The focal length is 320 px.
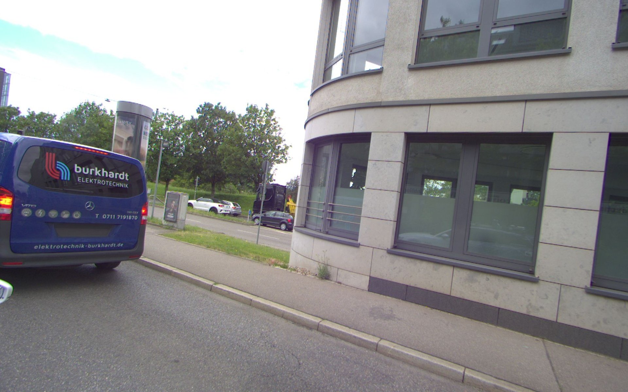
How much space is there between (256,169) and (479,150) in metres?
29.9

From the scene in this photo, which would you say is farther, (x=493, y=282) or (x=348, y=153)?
(x=348, y=153)

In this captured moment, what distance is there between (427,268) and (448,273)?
319 millimetres

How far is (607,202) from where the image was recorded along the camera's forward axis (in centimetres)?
430

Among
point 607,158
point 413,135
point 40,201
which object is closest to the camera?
point 40,201

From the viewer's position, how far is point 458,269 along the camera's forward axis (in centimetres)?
503

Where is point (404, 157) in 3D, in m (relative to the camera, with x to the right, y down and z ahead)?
(1.57, -0.80, 5.69)

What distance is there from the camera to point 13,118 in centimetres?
4981

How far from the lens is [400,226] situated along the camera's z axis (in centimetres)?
575

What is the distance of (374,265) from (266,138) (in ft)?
98.2

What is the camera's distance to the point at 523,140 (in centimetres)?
485

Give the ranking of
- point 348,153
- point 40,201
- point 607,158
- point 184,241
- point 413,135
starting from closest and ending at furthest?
point 40,201 → point 607,158 → point 413,135 → point 184,241 → point 348,153

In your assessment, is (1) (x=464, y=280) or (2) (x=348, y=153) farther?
(2) (x=348, y=153)

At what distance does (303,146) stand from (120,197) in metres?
4.44

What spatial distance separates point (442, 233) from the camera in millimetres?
5412

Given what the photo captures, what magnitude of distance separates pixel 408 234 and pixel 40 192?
17.2 feet

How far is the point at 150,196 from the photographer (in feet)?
16.3

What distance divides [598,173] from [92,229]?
668 cm

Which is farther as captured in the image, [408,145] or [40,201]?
[408,145]

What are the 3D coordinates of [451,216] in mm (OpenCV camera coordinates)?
(2259, 185, 5348)

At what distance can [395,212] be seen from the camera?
5594 millimetres

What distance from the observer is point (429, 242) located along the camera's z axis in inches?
216

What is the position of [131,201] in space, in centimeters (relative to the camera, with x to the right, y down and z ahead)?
(-267, -4, 469)
